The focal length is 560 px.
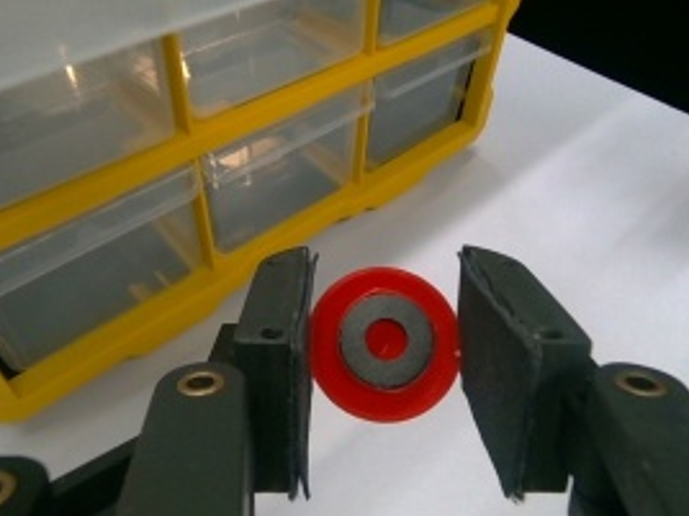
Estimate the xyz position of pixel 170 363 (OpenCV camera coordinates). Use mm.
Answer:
(-98, 60, 312)

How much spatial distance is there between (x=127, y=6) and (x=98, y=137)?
0.110m

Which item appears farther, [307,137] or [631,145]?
[631,145]

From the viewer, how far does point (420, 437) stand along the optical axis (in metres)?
0.292

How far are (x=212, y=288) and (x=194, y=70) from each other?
0.417 feet

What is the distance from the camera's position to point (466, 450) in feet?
0.946

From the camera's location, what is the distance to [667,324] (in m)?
0.352

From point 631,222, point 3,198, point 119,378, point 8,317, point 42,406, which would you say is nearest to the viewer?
point 3,198

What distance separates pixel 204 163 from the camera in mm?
270

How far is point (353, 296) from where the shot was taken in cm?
8.9

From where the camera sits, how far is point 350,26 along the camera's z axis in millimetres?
301

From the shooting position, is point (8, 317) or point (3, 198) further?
point (8, 317)

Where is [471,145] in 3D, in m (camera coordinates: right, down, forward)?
(0.106, -0.095, 0.472)

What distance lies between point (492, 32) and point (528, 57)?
0.216m

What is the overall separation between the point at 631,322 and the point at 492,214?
118 mm

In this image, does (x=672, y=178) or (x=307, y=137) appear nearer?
(x=307, y=137)

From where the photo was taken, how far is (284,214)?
1.164 ft

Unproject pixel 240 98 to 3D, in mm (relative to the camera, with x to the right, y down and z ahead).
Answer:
(-52, -79, 274)

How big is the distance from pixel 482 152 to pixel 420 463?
0.275 m

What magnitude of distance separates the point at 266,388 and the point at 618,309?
0.339 meters

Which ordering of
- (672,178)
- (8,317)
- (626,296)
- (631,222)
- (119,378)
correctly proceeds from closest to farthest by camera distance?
(8,317), (119,378), (626,296), (631,222), (672,178)

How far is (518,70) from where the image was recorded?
0.563 meters

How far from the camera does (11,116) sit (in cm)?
19.8
